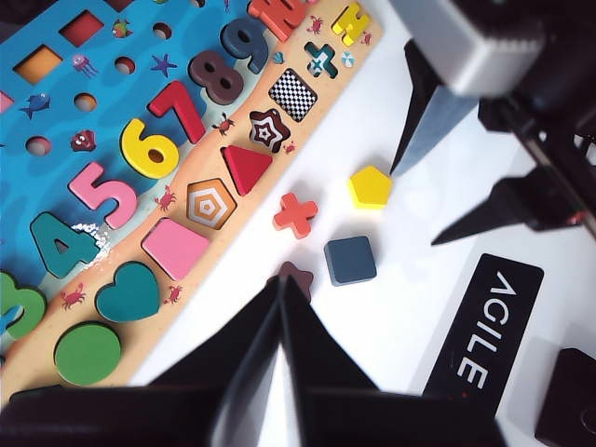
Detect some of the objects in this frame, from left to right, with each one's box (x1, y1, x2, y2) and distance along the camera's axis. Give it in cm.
1. wooden puzzle board: [1, 1, 382, 403], 25.1 cm
2. green circle block: [54, 322, 121, 386], 26.1 cm
3. pink number five: [68, 162, 137, 229], 27.4 cm
4. teal heart block: [95, 262, 159, 323], 27.8 cm
5. yellow number six: [120, 118, 179, 179], 30.1 cm
6. pink trapezoid block: [142, 218, 210, 280], 29.6 cm
7. pink number five: [148, 80, 206, 143], 30.9 cm
8. red triangle block: [222, 145, 273, 196], 32.8 cm
9. brown star block: [250, 109, 291, 153], 34.9 cm
10. red cross block: [273, 193, 318, 238], 33.9 cm
11. brown star block: [277, 262, 314, 303], 32.8 cm
12. dark blue square block: [324, 236, 376, 286], 33.7 cm
13. yellow pentagon block: [348, 166, 392, 209], 36.3 cm

